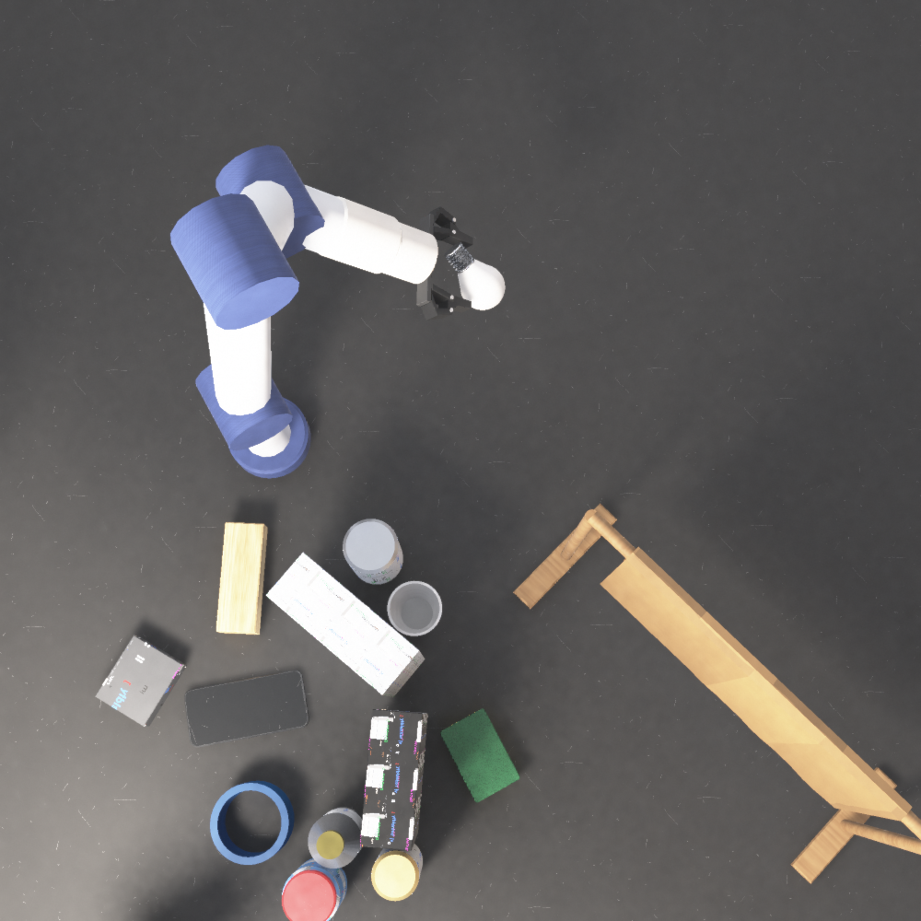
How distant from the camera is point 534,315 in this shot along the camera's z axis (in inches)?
61.73

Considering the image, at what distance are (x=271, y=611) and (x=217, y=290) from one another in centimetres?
61.3

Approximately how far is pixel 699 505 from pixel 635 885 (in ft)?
1.564

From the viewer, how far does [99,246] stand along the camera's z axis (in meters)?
1.589

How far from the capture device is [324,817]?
1336 mm

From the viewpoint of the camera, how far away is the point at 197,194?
1.605 meters

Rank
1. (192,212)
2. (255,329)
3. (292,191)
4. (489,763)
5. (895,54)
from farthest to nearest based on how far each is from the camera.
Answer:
(895,54) → (489,763) → (292,191) → (255,329) → (192,212)

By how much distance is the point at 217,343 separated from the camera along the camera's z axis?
1121mm

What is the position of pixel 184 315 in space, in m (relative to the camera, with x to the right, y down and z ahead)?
(-0.369, -0.194, 1.568)

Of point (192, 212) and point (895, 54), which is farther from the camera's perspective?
point (895, 54)

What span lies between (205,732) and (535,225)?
792mm

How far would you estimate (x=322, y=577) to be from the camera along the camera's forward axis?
1.280 metres

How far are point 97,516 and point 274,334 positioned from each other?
33.0 cm

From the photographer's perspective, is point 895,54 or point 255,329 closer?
point 255,329

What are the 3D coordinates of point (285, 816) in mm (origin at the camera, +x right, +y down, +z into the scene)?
(-207, 421, 1386)

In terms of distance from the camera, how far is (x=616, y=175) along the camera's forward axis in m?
1.611

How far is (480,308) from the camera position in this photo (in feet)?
4.449
